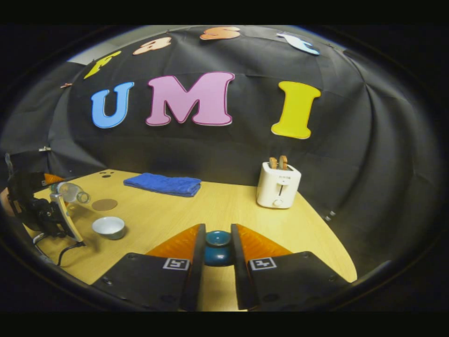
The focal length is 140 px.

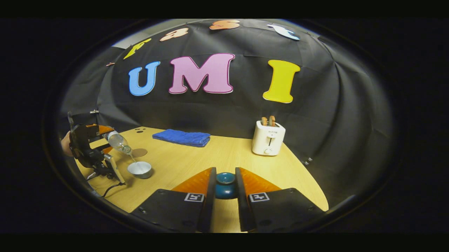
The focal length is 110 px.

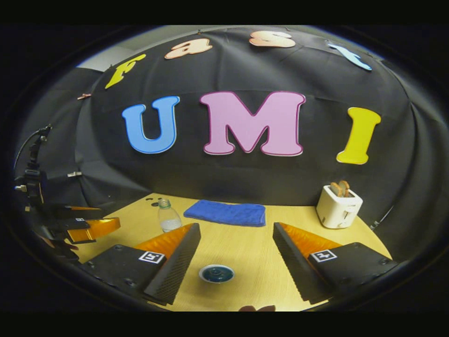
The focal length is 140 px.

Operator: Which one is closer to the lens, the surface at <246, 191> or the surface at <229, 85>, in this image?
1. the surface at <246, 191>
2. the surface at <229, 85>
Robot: 2
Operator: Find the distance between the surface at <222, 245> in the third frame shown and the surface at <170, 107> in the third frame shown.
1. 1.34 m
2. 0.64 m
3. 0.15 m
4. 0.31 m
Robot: 2
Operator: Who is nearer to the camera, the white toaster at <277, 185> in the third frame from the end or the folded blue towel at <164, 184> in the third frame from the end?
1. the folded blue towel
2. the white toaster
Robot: 2
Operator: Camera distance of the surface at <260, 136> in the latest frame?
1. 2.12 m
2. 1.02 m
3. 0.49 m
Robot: 3
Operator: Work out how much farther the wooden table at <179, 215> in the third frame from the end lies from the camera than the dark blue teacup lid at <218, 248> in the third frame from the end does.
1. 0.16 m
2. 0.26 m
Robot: 2
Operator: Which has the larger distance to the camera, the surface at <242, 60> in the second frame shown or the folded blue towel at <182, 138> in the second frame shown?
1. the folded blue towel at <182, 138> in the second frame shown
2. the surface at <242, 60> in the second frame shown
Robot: 1
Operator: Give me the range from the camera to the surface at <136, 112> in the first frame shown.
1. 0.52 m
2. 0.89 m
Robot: 1
